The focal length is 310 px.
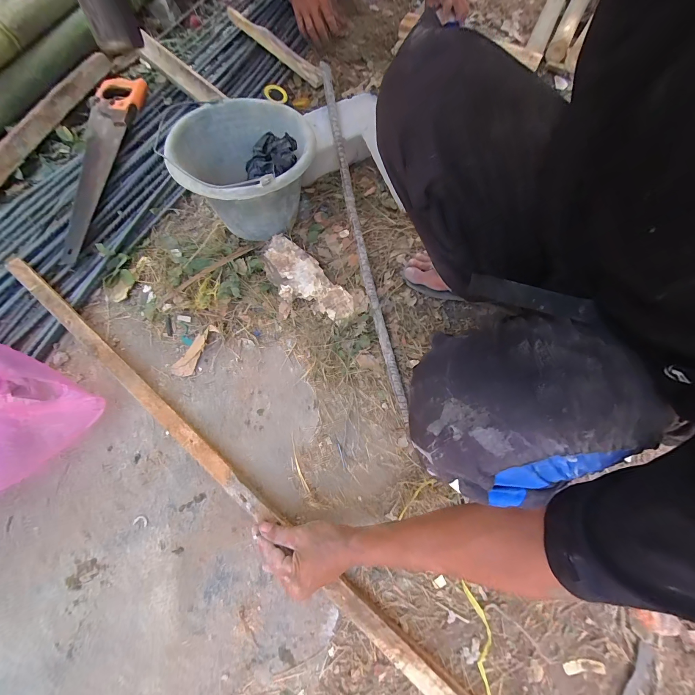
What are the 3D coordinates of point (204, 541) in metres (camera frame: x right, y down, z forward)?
(-0.221, 0.300, 0.482)

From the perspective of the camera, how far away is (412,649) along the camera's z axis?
41.9 cm

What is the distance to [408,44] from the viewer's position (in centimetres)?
28.6

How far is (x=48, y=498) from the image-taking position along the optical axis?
0.49 meters

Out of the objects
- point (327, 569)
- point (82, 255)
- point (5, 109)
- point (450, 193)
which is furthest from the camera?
point (5, 109)

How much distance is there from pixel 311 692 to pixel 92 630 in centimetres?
32.1

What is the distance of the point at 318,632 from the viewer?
0.45m

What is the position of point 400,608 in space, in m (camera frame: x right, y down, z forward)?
(0.078, 0.385, 0.461)

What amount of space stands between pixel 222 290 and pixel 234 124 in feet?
1.09

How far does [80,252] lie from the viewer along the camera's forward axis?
0.63 metres

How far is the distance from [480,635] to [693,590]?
382mm

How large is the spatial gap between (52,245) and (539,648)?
1087 mm

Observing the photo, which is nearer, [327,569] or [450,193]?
[450,193]

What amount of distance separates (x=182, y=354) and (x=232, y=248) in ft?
0.79

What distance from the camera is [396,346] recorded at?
59.6 cm

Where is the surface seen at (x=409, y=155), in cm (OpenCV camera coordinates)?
(5.8, -18.0, 29.2)

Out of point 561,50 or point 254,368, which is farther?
point 561,50

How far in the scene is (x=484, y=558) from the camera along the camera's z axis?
12.33 inches

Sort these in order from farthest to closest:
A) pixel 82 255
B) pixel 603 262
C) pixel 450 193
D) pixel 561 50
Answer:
pixel 561 50, pixel 82 255, pixel 450 193, pixel 603 262

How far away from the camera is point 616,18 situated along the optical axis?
250 millimetres

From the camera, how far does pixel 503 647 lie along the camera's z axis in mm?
458

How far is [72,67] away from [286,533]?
1148 millimetres

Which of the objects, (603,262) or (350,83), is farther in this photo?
(350,83)
